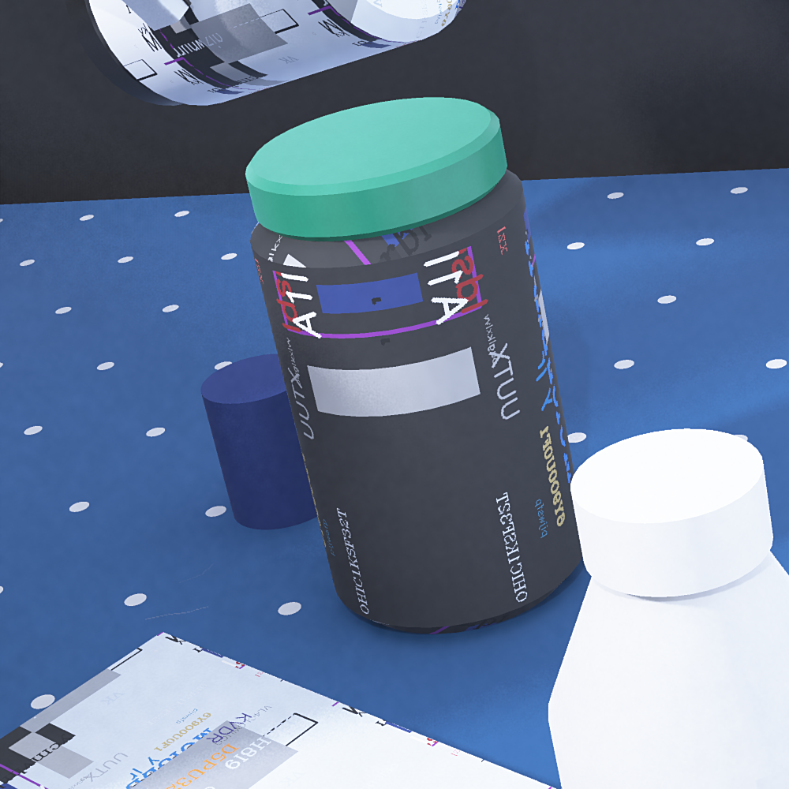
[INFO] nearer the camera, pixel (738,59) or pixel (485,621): Pixel (485,621)
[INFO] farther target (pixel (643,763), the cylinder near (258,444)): The cylinder near (258,444)
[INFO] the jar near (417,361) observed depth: 50 centimeters
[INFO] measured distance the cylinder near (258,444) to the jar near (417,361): 11 centimeters
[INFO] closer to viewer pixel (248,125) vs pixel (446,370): Pixel (446,370)
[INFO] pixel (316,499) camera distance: 54 centimeters
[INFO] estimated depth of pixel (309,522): 61 centimeters
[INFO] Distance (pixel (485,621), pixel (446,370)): 7 centimeters
